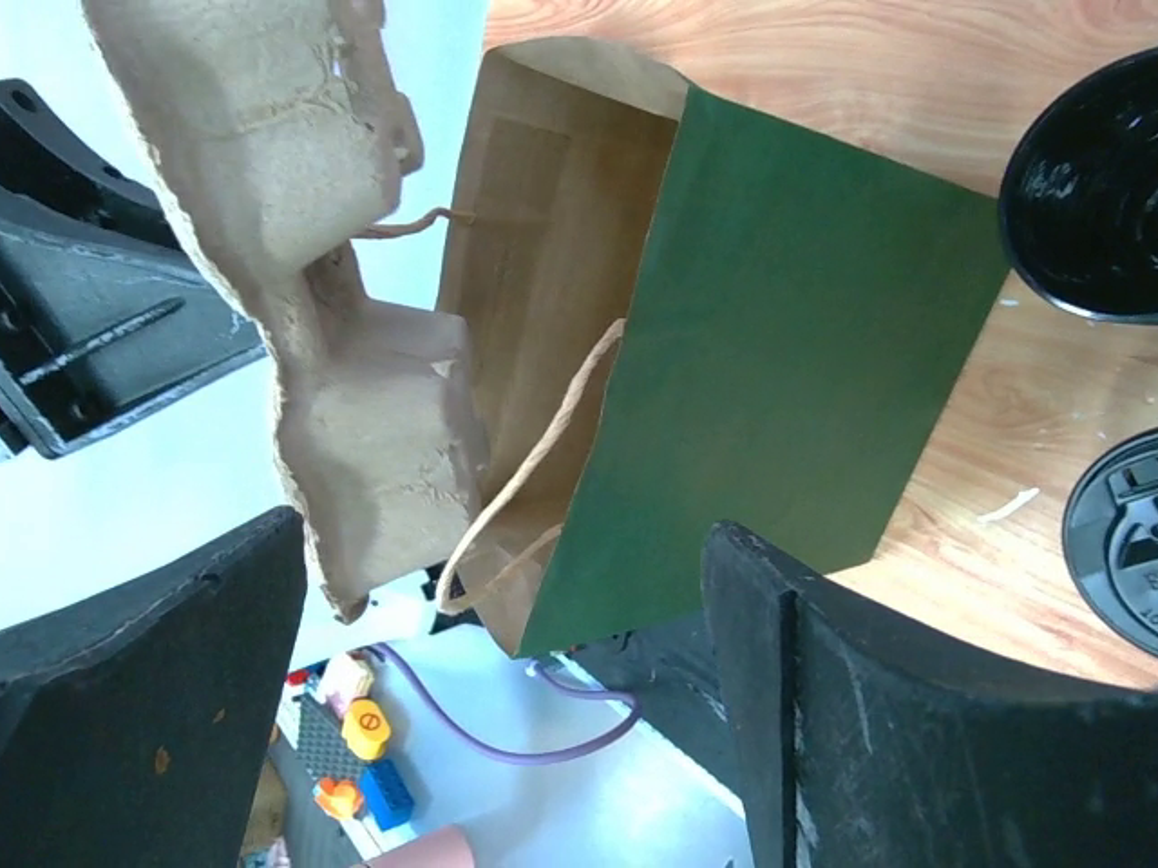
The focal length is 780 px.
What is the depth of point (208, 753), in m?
0.104
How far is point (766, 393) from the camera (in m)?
0.311
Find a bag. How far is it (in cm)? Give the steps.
Location: (793, 263)
Edge pixels: (546, 650), (765, 117)
Size in the image = √((765 − 546)² + (650 − 117)²) = 576 px
Physical size ≈ 20.6 cm
Distance from the camera = focal length × physical size / size in the image = 780 × 20.6 / 576 = 27.9 cm
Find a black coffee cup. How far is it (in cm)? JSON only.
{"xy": [1157, 176], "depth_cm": 31.5}
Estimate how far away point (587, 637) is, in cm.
31.7
